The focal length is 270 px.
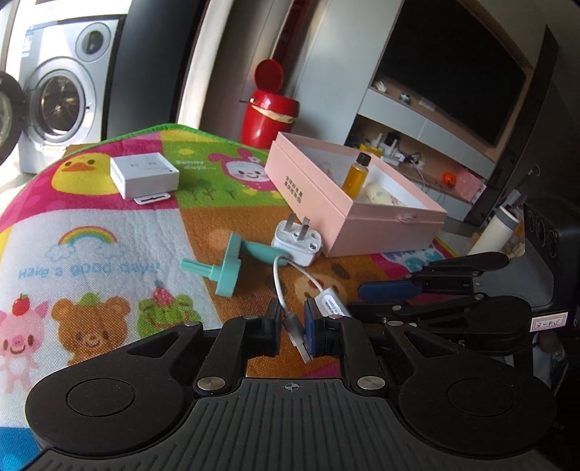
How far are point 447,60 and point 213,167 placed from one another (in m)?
2.149

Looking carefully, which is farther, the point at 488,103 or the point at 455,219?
the point at 455,219

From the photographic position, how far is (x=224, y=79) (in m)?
1.186

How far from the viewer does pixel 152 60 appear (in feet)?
2.806

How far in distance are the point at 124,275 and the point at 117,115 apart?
3.883ft

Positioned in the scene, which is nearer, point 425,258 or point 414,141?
point 425,258

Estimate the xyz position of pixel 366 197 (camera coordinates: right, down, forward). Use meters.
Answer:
(0.131, -0.073, 0.456)

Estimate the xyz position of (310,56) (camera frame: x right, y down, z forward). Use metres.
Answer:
(0.119, -1.102, 1.366)

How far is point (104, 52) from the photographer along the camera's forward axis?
74.0cm

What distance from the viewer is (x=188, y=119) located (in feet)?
3.515

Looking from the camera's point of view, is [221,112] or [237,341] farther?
[221,112]

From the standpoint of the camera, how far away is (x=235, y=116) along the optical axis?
4.350ft

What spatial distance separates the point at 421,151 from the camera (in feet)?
7.355

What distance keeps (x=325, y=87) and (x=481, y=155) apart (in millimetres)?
1725

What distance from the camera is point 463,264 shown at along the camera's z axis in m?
0.209

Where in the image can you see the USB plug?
(295, 332)

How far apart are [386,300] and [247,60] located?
4.499 ft

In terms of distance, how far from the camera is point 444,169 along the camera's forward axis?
239.0 cm
